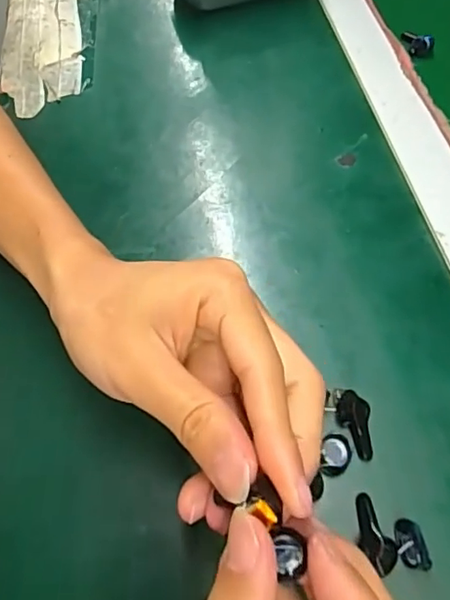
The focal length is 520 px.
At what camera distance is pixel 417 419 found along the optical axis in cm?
31.1

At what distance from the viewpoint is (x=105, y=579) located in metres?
0.300

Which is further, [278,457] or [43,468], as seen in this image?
[43,468]

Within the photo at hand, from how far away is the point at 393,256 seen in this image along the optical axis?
339mm

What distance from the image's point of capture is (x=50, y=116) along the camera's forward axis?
0.393 meters

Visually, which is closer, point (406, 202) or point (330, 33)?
point (406, 202)

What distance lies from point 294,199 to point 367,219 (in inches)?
1.92

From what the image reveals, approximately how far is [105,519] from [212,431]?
0.129 metres

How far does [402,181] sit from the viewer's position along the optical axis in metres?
0.362

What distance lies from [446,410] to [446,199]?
0.134 meters

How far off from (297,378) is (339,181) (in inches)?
7.06

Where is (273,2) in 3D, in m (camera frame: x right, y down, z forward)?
(0.048, -0.275, 0.428)

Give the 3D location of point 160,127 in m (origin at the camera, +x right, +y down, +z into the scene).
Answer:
(-0.050, -0.139, 0.390)

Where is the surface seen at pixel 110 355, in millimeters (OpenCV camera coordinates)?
(-47, 17, 222)

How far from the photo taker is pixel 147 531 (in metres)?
0.303

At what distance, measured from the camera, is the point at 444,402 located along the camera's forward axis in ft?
1.028

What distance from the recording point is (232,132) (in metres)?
0.384

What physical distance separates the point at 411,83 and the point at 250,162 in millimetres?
150

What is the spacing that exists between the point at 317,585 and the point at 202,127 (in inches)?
11.67

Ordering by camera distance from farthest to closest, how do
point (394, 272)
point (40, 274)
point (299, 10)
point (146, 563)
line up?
point (299, 10)
point (394, 272)
point (146, 563)
point (40, 274)

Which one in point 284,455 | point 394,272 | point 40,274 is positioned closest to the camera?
point 284,455

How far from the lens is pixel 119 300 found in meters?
0.228

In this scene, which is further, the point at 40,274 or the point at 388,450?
the point at 388,450
